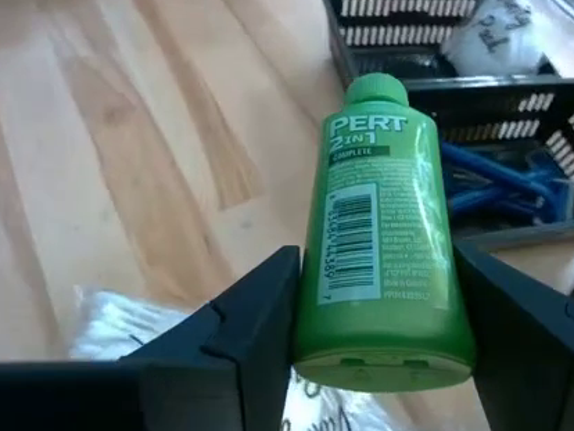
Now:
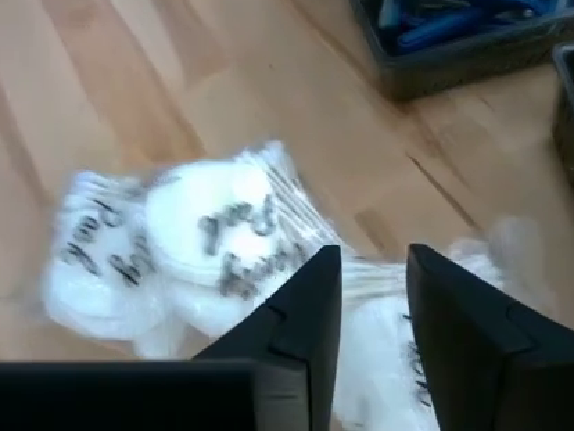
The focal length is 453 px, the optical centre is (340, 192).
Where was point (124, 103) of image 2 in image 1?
[152, 216]
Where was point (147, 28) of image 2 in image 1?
[183, 140]
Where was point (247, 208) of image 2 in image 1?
hidden
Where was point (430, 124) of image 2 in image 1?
hidden
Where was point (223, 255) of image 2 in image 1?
hidden
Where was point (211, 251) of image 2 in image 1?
hidden
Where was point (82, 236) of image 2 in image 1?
hidden
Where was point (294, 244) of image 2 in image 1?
[340, 408]
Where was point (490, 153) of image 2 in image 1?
hidden
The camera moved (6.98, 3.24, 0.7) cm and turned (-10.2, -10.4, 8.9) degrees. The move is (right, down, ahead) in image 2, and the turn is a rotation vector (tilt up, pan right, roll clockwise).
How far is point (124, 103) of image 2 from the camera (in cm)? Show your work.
In image 1: (152, 216)
Lens distortion: small
Corrected for the turn = (152, 216) rotated by (10.2, 10.4, -8.9) degrees = (242, 157)
Disparity in x = 242 - 124 = 118 px
Pixels from centre = 242 - 340 = -98 px
Depth = (focal length × move right - pixels from centre × move ahead) / disparity = (453 × 6.98 - (-98) × 0.7) / 118 = (3161.94 - (-68.6)) / 118 = 3230.54 / 118 = 27.4 cm
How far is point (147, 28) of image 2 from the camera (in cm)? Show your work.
In image 1: (183, 140)
Lens distortion: small
Corrected for the turn = (183, 140) rotated by (10.2, 10.4, -8.9) degrees = (255, 79)
Disparity in x = 255 - 147 = 108 px
Pixels from centre = 255 - 340 = -85 px
Depth = (focal length × move right - pixels from centre × move ahead) / disparity = (453 × 6.98 - (-85) × 0.7) / 108 = (3161.94 - (-59.5)) / 108 = 3221.44 / 108 = 29.8 cm
